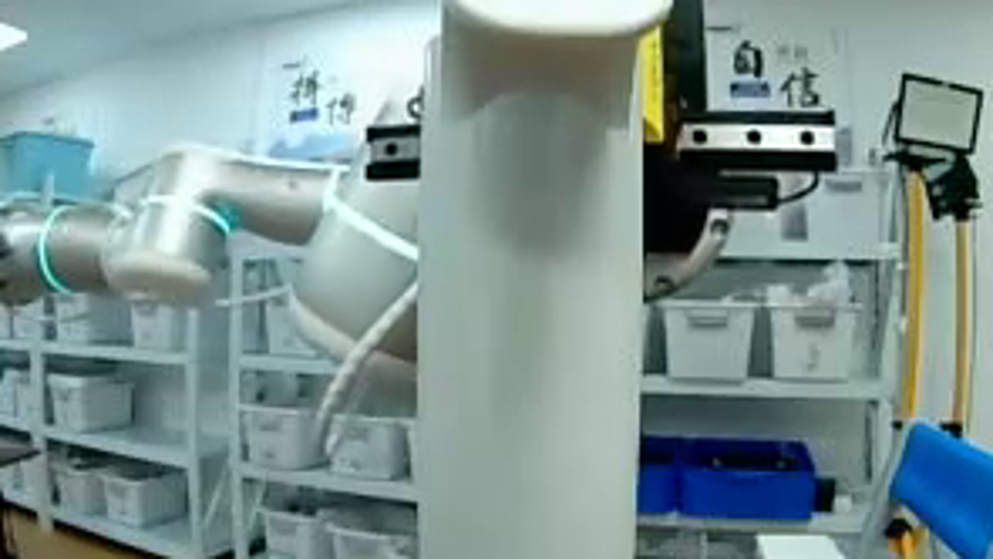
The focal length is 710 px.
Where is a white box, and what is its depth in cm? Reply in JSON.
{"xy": [708, 331], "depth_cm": 203.3}
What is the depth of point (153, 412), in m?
3.310
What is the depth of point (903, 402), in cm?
184.5
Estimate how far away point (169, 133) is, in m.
3.363
